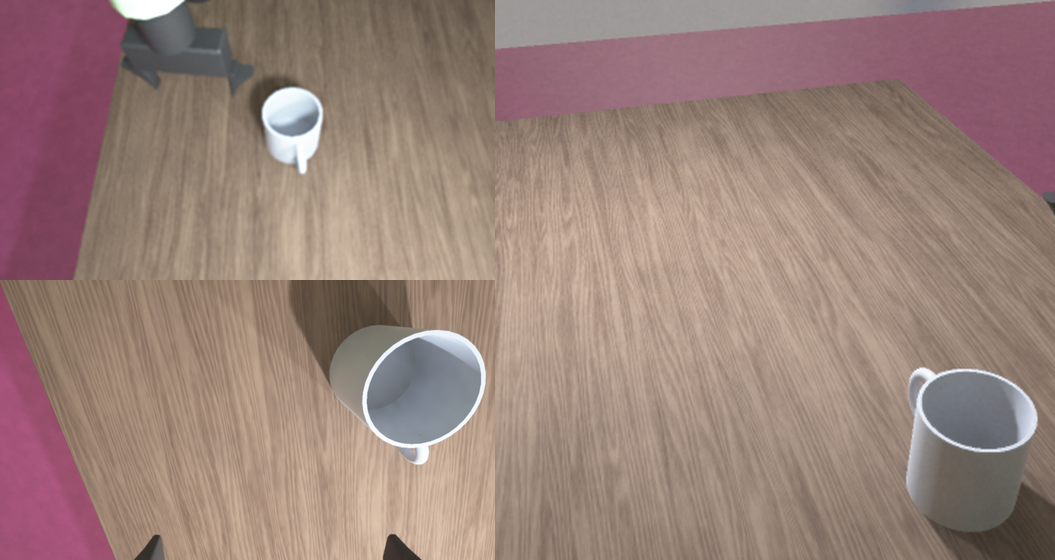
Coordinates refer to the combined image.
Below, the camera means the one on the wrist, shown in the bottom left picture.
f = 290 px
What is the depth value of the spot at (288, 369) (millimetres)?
300mm.
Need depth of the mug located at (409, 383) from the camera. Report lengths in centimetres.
30.3cm.
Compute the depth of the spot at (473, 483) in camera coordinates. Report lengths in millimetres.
350mm.
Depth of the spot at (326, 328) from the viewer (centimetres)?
28.7cm.
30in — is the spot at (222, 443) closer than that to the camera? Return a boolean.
True
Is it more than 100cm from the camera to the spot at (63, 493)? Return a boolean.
True
